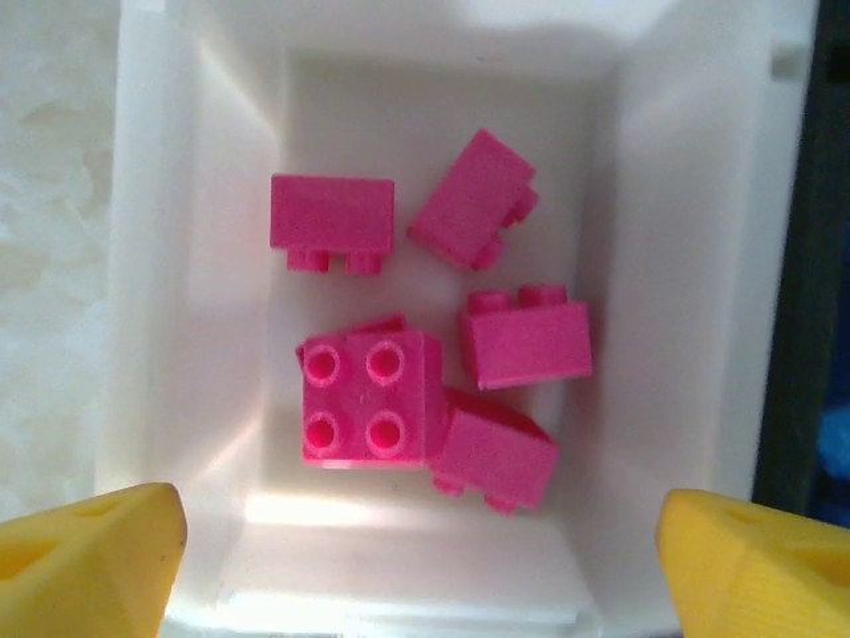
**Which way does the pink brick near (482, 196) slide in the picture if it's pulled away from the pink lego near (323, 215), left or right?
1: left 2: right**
2

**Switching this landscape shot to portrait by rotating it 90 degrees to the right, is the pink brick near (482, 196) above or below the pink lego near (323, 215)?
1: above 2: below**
2

